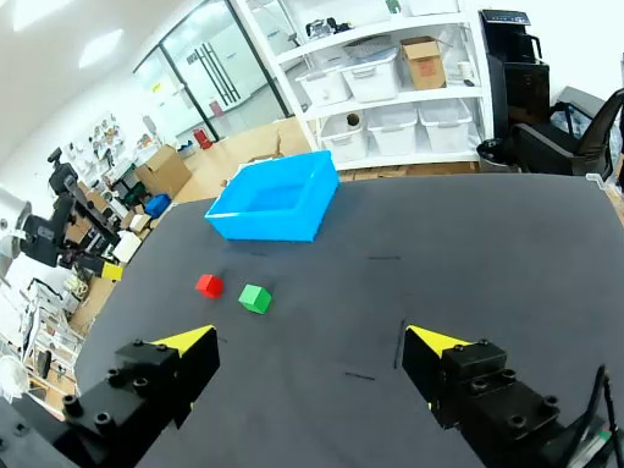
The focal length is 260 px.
Operator: Which has the larger distance to the camera, the point at 257,223 or the point at 369,69?
Robot: the point at 369,69
Operator: which is deeper the point at 255,325 or the point at 428,128
Robot: the point at 428,128
Operator: How far is the point at 155,334 from me, looking through this camera (cm)? Roughly is fine.
Robot: 41 centimetres
Operator: Estimate depth: the point at 357,403. Use cm. Roughly is fine.
Robot: 22 centimetres
Operator: Distance, the point at 406,231 to the point at 357,403 (cm)? Roughly is fine.
Robot: 24 centimetres
Operator: How much distance separates the camera from the point at 406,231 (cm)? Roughly is fine.
Robot: 35 centimetres
